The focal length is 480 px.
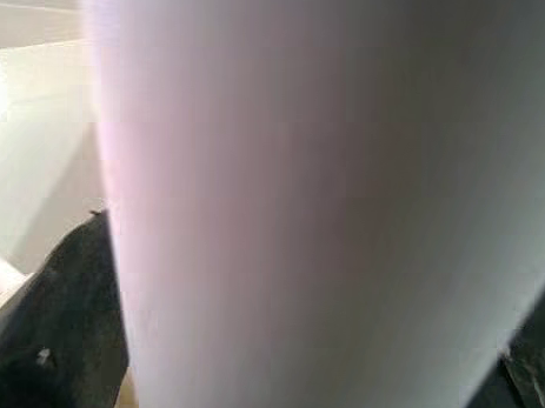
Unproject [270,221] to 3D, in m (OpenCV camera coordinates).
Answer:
(0.000, 0.002, 0.053)

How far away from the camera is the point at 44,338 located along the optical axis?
0.06 metres

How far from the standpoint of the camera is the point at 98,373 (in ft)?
0.22

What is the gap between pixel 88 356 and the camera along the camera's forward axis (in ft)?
0.22

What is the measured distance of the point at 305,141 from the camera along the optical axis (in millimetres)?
48

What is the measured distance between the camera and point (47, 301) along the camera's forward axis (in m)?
0.07

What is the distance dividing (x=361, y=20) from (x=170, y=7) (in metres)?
0.02

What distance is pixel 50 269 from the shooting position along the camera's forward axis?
70 mm

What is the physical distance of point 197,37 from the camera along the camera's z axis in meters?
0.05

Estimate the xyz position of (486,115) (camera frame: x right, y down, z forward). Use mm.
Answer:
(21, -9, 47)

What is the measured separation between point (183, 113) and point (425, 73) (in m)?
0.03

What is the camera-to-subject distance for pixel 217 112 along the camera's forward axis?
0.05 metres

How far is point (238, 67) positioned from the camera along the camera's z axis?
0.05 meters

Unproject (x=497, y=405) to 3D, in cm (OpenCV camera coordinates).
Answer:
(3.3, 2.9, 7.1)

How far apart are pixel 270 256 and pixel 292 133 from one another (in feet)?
0.05
